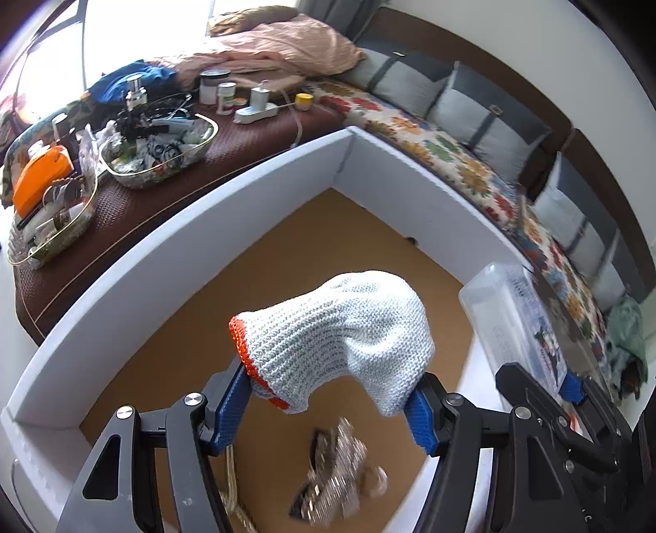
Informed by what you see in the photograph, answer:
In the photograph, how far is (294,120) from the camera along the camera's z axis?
604 millimetres

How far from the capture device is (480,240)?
27.8cm

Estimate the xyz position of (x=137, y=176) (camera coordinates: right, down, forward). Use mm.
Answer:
(-306, -181, 311)

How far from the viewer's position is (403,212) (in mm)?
324

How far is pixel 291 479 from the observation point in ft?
0.558

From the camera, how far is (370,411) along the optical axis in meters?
0.219

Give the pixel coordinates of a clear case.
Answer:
[512, 324]

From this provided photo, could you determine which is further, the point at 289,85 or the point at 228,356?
the point at 289,85

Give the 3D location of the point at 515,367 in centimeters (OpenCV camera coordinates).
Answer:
(9.9, 4.2, 9.5)

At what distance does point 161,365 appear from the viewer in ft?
0.616

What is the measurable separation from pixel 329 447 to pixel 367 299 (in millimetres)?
150

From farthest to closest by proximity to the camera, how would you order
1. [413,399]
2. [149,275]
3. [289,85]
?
[289,85], [149,275], [413,399]

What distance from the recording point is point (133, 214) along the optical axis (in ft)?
1.091

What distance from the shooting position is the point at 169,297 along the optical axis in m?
0.190

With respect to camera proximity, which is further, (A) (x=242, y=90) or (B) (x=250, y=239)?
(A) (x=242, y=90)

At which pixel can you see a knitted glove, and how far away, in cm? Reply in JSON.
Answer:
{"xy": [340, 340], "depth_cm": 10.0}

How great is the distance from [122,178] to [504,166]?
1.400 m

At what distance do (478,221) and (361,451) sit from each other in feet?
0.939

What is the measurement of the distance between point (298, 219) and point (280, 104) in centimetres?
54.7

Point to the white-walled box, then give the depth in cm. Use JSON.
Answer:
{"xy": [185, 230], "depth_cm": 15.9}
